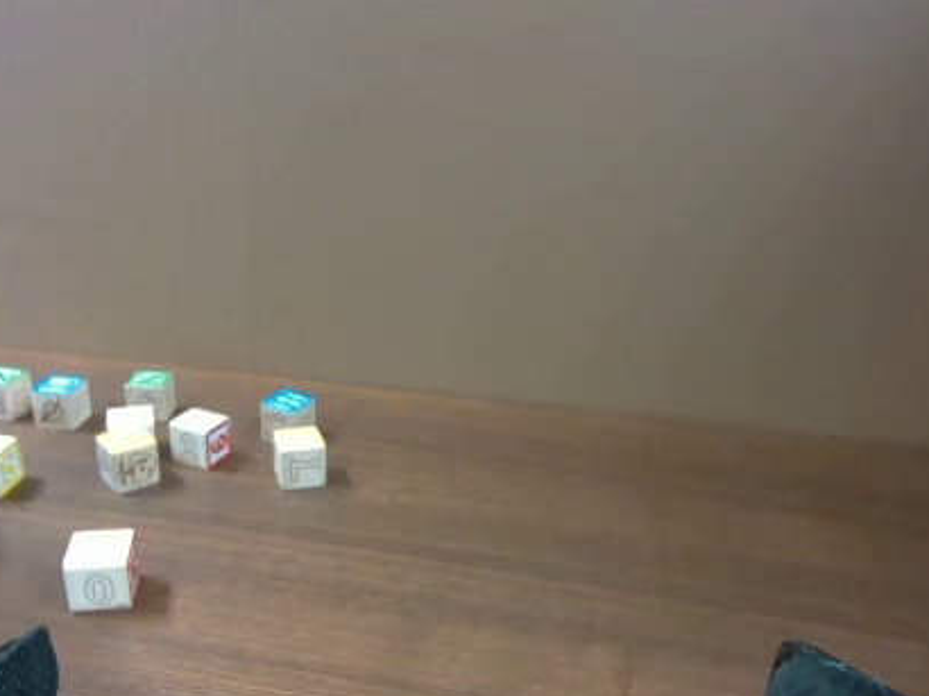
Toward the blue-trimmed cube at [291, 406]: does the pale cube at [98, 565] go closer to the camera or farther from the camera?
farther
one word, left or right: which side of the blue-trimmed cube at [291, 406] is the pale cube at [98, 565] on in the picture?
left
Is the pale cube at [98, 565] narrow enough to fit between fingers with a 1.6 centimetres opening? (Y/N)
N
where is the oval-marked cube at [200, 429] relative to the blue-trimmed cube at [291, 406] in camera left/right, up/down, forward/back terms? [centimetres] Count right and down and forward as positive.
[-5.5, 1.5, -3.6]
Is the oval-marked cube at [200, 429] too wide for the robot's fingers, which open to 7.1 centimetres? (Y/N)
N
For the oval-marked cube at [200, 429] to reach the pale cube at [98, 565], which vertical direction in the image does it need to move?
down
